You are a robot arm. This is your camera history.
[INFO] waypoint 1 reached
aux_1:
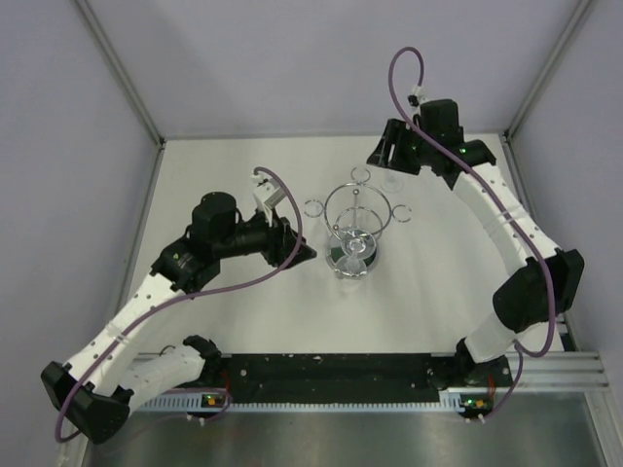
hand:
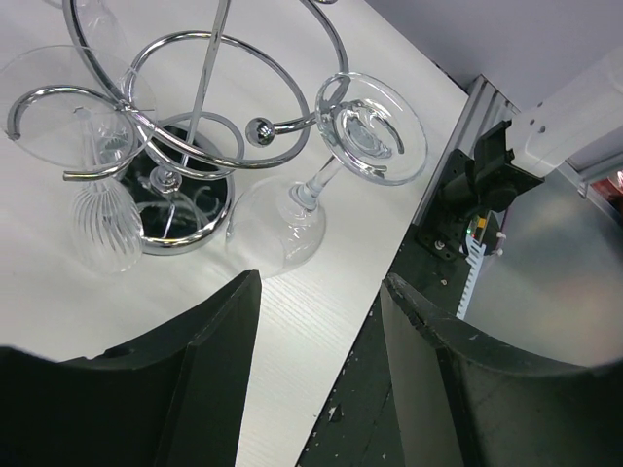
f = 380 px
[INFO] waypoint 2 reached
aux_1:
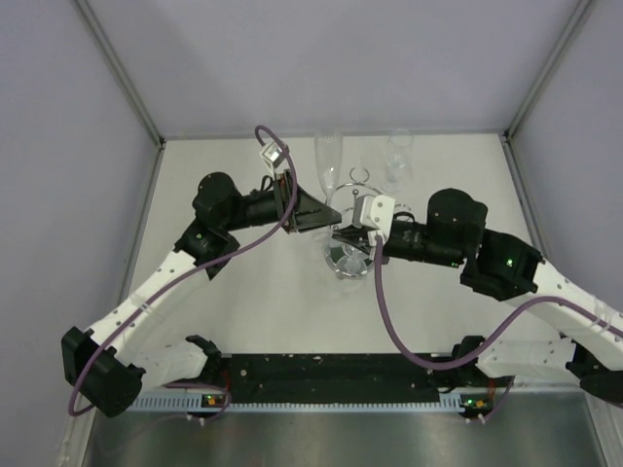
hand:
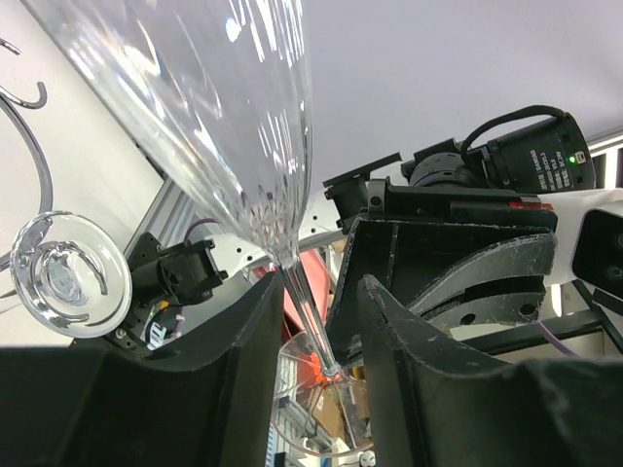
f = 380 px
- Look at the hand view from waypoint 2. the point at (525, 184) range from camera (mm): 246
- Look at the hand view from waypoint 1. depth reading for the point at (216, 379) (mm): 92
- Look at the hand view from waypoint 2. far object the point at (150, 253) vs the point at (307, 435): point at (307, 435)
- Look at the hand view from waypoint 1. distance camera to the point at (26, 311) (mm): 321
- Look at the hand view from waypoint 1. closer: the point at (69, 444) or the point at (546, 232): point at (69, 444)
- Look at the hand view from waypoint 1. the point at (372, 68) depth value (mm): 605
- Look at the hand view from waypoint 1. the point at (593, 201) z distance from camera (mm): 750
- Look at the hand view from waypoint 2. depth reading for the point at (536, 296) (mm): 191
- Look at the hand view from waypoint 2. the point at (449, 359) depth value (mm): 69
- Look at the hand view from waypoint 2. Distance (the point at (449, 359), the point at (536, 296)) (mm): 150
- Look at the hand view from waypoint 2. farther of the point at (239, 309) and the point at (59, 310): point at (59, 310)
